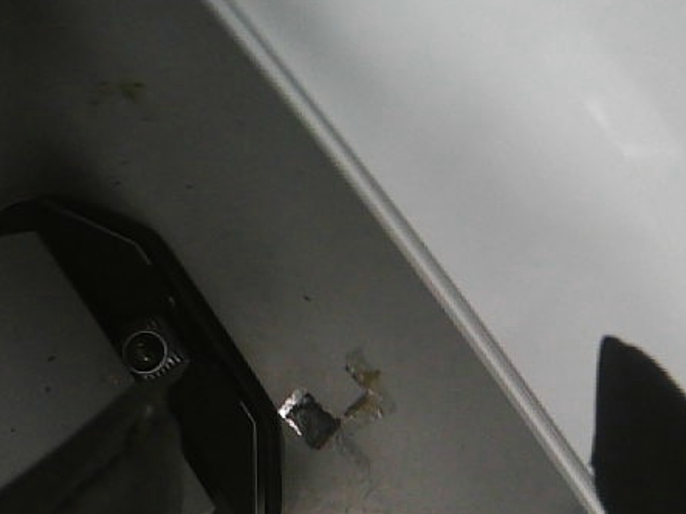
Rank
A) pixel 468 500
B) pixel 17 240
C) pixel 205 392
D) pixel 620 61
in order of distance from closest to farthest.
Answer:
pixel 620 61 → pixel 17 240 → pixel 205 392 → pixel 468 500

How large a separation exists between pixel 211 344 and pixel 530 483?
466 millimetres

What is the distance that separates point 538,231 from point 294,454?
0.776 metres

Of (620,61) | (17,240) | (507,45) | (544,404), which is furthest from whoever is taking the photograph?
(17,240)

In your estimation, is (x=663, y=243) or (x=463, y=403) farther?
(x=463, y=403)

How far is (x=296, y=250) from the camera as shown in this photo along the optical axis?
1086 millimetres

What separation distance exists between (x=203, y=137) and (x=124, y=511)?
105.2 centimetres

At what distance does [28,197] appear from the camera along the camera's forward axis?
1080 mm

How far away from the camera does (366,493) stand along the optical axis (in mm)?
1044

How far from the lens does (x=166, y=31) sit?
1129 millimetres

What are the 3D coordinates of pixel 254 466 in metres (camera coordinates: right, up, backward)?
(-0.106, -0.252, -0.942)

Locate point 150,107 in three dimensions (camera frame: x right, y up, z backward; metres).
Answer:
(-0.279, 0.218, -1.118)

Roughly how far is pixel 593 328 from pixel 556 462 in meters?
0.081

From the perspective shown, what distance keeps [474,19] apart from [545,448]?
21.2cm

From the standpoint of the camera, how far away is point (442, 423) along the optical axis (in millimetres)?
1051

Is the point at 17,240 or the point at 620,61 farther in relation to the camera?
the point at 17,240

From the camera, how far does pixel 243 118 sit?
111.1cm

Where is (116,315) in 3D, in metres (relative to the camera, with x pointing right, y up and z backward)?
(-0.265, -0.067, -0.916)

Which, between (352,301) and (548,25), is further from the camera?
(352,301)

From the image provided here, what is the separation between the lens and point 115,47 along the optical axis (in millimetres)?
1129

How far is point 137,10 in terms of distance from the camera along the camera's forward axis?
3.719 feet

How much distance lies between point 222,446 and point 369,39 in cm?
66.0

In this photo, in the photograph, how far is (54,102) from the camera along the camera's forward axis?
44.06 inches
